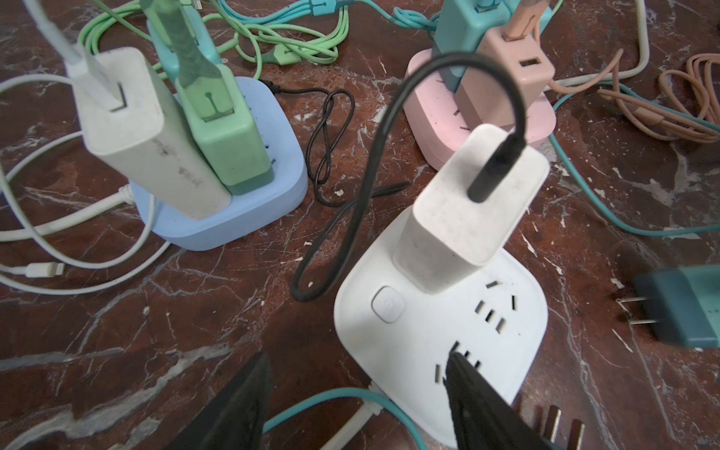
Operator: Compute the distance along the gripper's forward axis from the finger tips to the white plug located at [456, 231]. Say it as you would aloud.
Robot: fifteen millimetres
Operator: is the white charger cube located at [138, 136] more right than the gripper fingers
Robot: no
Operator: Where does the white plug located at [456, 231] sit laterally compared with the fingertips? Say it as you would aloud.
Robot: right by thirty-four millimetres
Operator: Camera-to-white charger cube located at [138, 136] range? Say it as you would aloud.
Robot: eighty-eight millimetres
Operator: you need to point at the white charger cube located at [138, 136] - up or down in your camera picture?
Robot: up
